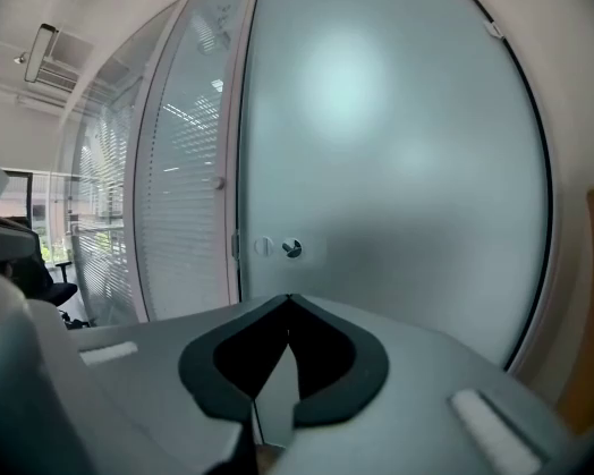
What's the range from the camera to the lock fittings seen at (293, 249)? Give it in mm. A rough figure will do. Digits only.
355

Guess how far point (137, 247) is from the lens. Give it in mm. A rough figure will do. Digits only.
467

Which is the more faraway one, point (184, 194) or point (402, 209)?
point (184, 194)

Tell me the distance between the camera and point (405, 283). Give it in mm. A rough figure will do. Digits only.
315

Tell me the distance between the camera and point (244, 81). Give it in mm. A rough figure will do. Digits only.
316

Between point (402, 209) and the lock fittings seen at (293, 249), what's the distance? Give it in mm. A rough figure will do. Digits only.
232

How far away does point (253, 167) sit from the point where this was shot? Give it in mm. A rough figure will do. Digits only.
347

